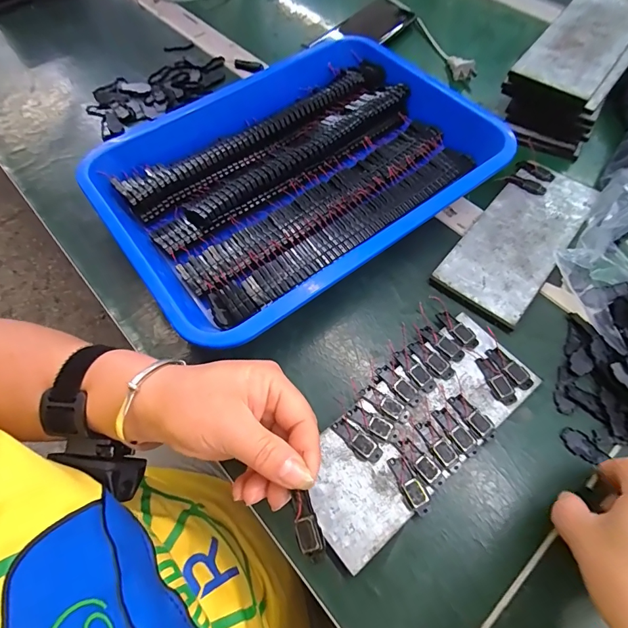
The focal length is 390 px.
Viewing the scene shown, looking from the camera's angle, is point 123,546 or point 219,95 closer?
point 123,546

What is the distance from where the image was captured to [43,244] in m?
1.46

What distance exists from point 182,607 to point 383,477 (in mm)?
146

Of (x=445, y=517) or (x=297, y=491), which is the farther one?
(x=445, y=517)

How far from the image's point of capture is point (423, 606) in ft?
0.79

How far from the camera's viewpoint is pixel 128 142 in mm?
388

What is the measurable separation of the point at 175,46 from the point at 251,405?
1.842ft

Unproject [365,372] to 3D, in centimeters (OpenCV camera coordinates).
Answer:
(4.1, 4.7, 30.8)

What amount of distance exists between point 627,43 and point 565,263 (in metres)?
0.27

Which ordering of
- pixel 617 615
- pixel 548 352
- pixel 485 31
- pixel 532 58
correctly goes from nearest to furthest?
1. pixel 617 615
2. pixel 548 352
3. pixel 532 58
4. pixel 485 31

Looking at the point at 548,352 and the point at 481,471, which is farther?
the point at 548,352

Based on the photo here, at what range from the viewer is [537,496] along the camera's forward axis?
26.7cm

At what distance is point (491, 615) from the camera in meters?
0.24

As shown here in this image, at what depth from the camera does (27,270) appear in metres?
1.45

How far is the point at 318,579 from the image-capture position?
9.84 inches

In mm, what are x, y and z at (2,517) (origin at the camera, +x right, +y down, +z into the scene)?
(-156, 101, 193)

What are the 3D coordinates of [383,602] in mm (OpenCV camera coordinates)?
(43, 181, 242)

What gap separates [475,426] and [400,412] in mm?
54

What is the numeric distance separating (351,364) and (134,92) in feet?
1.48

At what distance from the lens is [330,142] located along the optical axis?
0.39m

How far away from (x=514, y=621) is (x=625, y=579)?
3.50 inches

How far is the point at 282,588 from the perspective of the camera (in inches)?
14.05

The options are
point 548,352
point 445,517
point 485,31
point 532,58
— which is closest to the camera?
point 445,517
